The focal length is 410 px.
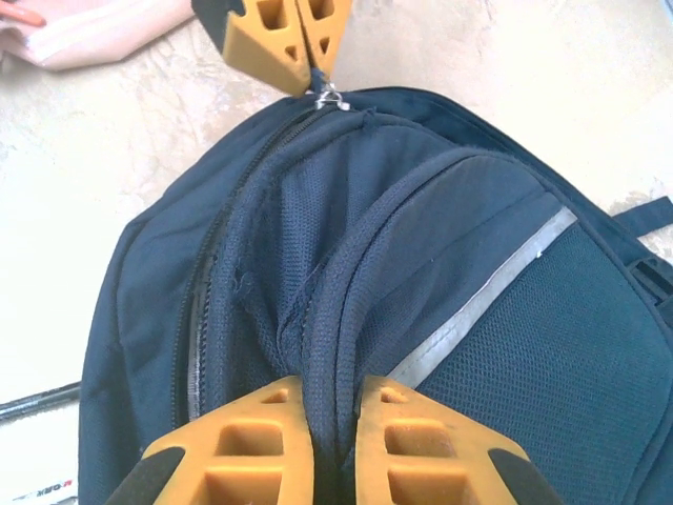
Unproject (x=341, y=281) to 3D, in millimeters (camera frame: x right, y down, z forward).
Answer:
(1, 7, 98)

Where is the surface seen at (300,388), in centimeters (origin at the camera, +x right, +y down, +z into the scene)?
(-0.8, 2.8, 8.5)

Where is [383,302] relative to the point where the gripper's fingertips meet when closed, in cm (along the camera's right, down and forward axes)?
(1.3, -2.0, 3.3)

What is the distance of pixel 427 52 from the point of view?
39.5 centimetres

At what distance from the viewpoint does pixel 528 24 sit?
0.441 metres

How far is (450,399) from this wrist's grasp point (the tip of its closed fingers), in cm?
5.4

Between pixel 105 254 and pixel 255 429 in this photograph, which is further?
pixel 105 254

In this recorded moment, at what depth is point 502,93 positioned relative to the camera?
39.0cm

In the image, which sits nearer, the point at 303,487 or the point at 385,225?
the point at 303,487

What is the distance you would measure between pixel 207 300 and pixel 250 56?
89 mm

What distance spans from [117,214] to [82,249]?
31 mm

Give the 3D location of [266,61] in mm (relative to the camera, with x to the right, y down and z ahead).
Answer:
(-26, -67, 145)

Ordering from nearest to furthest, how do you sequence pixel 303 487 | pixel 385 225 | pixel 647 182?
pixel 303 487 → pixel 385 225 → pixel 647 182

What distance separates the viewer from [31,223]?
0.259 m

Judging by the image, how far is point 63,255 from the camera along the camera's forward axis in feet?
0.838

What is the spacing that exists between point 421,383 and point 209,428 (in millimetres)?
78

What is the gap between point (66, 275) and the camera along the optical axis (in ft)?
0.822

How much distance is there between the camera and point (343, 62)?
36.8cm

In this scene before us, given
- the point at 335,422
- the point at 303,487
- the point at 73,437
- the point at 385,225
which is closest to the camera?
the point at 303,487

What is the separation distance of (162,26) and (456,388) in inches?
14.03

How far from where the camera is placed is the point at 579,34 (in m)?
0.449

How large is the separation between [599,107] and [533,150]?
0.111 metres

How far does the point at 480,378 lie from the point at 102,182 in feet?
0.881

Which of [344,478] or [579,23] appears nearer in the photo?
[344,478]

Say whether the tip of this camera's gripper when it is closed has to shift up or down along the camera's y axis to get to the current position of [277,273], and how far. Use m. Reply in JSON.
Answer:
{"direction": "up", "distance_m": 0.029}

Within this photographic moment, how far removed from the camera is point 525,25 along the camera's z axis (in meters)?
0.440

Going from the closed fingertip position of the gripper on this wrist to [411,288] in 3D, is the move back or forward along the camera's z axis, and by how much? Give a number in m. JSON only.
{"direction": "forward", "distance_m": 0.043}
